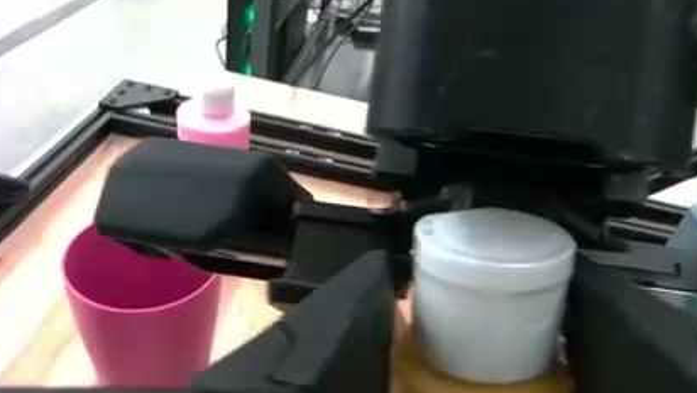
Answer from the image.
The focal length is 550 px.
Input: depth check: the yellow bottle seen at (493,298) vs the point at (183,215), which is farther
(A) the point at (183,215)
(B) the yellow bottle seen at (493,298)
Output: (A) the point at (183,215)
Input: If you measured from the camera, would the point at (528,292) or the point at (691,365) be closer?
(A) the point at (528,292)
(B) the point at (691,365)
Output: (B) the point at (691,365)
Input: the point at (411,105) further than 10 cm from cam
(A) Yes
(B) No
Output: (B) No
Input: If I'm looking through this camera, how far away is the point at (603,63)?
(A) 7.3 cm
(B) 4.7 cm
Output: (A) 7.3 cm
